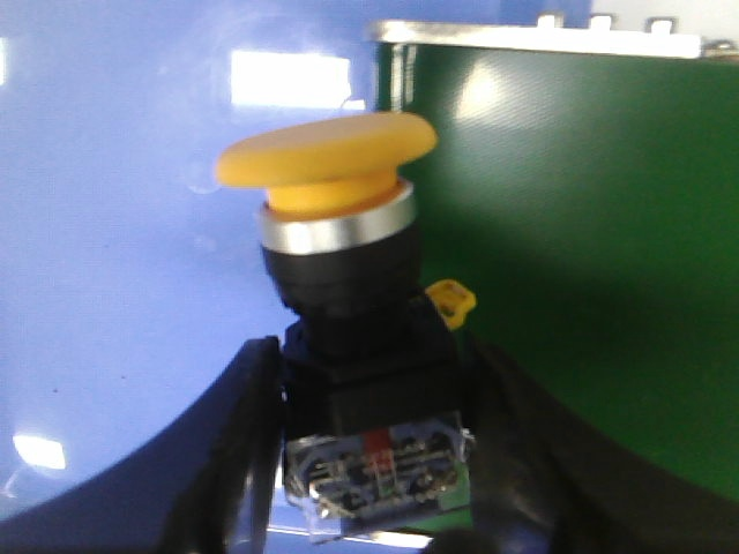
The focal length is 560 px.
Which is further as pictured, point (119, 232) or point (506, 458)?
point (119, 232)

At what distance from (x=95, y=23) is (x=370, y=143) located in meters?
0.13

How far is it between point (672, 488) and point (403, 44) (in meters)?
0.12

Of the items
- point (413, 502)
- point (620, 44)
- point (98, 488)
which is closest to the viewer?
point (98, 488)

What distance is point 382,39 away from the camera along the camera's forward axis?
0.15 meters

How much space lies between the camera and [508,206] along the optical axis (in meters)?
0.15

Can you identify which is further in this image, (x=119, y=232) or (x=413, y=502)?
(x=119, y=232)

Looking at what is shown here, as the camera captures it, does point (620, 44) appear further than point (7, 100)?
No

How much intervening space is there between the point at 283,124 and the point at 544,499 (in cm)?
13.2

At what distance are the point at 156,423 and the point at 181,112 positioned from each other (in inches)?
4.64

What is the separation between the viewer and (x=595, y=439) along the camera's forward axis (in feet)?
0.27

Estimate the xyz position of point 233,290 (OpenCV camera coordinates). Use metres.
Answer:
(-0.048, 0.014, 0.198)

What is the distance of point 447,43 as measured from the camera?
145 mm

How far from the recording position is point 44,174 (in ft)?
0.63

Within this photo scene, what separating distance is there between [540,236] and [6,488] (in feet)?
0.77

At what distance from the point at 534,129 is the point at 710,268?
61 mm

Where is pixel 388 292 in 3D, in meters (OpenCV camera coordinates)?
(0.003, 0.008, 0.103)

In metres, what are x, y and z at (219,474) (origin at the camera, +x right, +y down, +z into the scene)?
(-0.020, 0.029, 0.075)

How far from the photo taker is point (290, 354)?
111mm

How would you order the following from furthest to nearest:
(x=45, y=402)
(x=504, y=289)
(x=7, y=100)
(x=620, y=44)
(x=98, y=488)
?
(x=45, y=402)
(x=7, y=100)
(x=504, y=289)
(x=620, y=44)
(x=98, y=488)

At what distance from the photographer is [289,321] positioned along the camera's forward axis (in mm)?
199

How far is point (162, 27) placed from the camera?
17.3cm

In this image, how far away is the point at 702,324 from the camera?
159 millimetres
